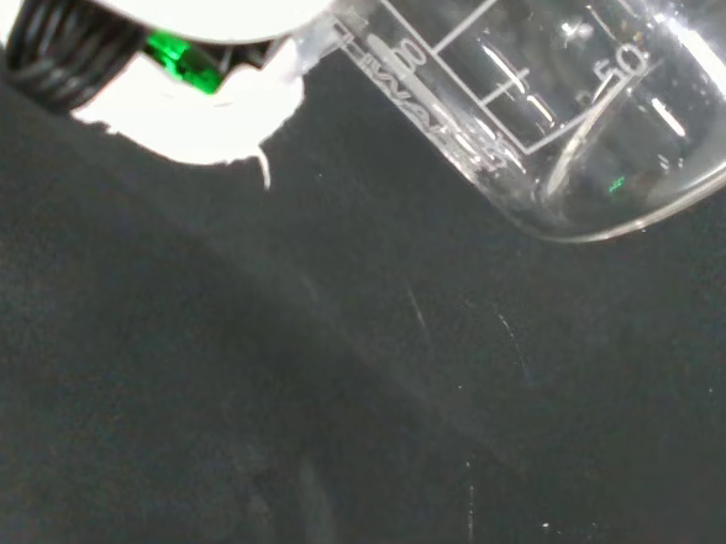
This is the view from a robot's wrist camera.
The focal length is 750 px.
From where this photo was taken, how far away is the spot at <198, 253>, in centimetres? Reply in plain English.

The spot at <198, 253> appears at a camera distance of 22.9 cm.

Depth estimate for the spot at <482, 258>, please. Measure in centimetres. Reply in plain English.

The spot at <482, 258> is at a depth of 26.8 cm.

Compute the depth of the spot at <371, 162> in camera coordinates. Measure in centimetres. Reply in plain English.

The estimated depth of the spot at <371, 162> from the camera is 25.3 cm.

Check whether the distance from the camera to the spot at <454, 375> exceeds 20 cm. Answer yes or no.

yes

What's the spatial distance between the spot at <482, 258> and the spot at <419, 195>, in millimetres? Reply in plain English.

The distance of the spot at <482, 258> from the spot at <419, 195> is about 33 mm.

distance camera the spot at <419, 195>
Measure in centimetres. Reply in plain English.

The z-distance from the camera to the spot at <419, 195> is 26.0 cm.

